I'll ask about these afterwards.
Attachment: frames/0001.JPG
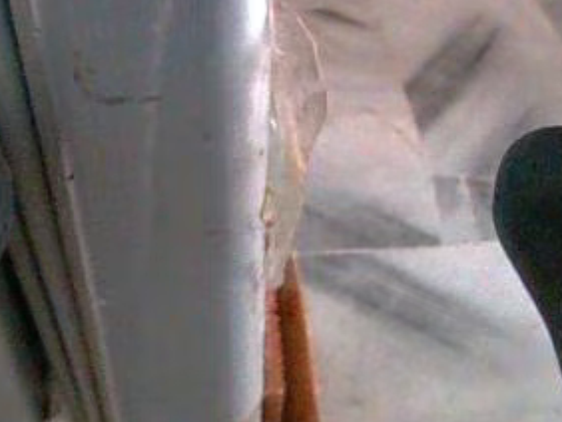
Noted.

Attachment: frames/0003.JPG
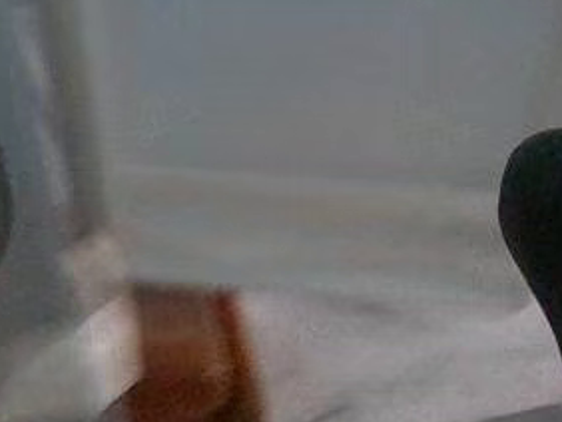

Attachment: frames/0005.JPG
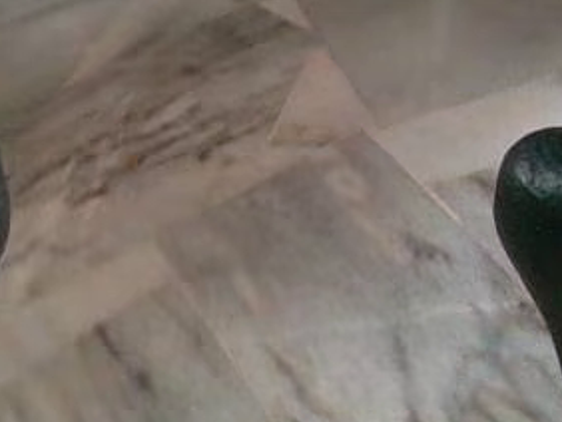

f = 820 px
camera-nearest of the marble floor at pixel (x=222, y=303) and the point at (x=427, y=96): the marble floor at pixel (x=222, y=303)
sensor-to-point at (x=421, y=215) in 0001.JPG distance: 109.2 cm
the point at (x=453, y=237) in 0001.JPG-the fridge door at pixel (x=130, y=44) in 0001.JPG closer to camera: the fridge door at pixel (x=130, y=44) in 0001.JPG
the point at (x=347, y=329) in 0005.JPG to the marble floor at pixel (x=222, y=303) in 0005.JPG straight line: 14.0 cm
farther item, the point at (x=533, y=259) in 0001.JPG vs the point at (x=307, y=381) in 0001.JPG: the point at (x=307, y=381) in 0001.JPG
